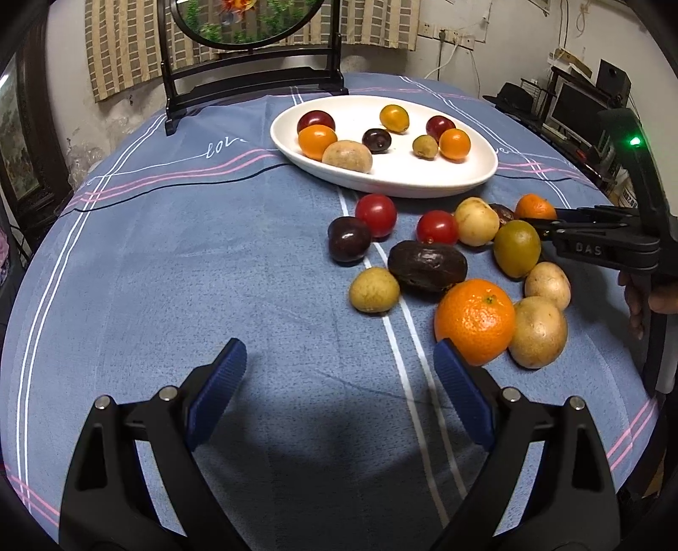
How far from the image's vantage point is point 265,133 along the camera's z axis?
0.298 metres

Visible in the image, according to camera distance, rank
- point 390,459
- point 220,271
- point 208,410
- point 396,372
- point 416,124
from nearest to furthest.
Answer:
point 208,410 → point 390,459 → point 396,372 → point 220,271 → point 416,124

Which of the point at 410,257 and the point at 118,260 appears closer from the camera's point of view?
the point at 410,257

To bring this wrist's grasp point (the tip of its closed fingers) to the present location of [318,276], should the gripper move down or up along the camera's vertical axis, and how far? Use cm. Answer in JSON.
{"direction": "up", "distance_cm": 3.0}

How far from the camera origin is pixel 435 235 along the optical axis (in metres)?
0.166

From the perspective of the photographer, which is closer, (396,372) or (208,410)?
(208,410)

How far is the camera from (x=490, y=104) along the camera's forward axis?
1086mm

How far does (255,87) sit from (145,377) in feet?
1.722

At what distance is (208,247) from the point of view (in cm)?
17.6

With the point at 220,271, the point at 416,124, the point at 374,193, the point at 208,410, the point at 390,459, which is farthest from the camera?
the point at 416,124

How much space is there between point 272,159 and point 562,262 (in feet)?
0.989

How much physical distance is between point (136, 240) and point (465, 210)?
27.2 cm

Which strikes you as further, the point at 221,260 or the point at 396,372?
the point at 221,260

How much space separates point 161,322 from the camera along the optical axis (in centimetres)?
13.6

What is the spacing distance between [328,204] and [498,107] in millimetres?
1372

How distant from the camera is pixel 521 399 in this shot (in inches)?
2.43

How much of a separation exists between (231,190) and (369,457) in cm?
23.3

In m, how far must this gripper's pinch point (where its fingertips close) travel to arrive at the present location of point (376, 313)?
0.030

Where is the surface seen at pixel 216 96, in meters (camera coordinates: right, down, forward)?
(-0.245, -0.343, 0.393)

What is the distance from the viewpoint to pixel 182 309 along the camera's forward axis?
0.143 meters

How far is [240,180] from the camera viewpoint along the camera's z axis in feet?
0.755

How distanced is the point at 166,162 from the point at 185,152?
0.030m

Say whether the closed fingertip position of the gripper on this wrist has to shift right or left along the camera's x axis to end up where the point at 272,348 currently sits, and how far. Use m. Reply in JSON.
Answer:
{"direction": "left", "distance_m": 0.036}

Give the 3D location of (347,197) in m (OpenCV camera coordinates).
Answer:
(0.007, -0.060, 0.212)

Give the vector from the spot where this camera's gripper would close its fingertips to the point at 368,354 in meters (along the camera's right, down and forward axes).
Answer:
(0.016, 0.011, 0.002)

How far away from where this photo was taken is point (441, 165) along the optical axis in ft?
0.847

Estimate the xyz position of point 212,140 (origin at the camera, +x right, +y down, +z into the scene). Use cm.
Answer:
(-17.0, -17.2, 28.9)
